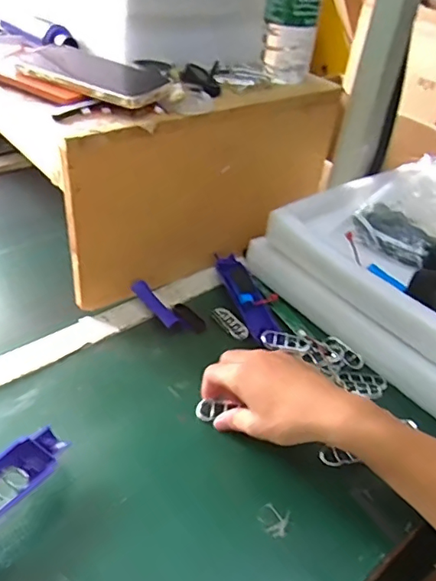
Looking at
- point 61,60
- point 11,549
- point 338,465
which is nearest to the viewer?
point 11,549

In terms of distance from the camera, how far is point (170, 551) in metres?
0.385

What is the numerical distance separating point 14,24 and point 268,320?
525 millimetres

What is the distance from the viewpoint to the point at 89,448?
0.462 m

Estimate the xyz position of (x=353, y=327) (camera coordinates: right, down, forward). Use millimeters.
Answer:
(150, 43, 576)

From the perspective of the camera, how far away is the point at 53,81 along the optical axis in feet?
1.762

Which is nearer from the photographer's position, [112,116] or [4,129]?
[112,116]

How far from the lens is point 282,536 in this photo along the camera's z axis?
404 mm

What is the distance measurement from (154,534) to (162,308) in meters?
0.272

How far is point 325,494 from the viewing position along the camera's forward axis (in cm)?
43.7

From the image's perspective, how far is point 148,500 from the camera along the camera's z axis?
41.8 cm

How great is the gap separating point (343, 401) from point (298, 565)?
5.15 inches

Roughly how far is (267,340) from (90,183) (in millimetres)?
247

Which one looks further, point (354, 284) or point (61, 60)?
point (61, 60)

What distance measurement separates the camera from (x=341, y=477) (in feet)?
1.473

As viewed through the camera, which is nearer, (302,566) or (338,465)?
(302,566)

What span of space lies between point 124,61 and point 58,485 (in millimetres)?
455

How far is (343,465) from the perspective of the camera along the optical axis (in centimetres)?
45.4

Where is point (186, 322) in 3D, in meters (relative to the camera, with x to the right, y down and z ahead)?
(-0.037, 0.039, 0.597)

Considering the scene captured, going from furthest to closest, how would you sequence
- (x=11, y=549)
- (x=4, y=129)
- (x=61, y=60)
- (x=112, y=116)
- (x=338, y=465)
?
(x=61, y=60)
(x=4, y=129)
(x=112, y=116)
(x=338, y=465)
(x=11, y=549)

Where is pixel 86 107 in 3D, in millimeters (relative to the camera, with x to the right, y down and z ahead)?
(-131, -181, 523)

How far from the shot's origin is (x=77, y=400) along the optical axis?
50.2 cm

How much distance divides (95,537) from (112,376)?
17.6 centimetres
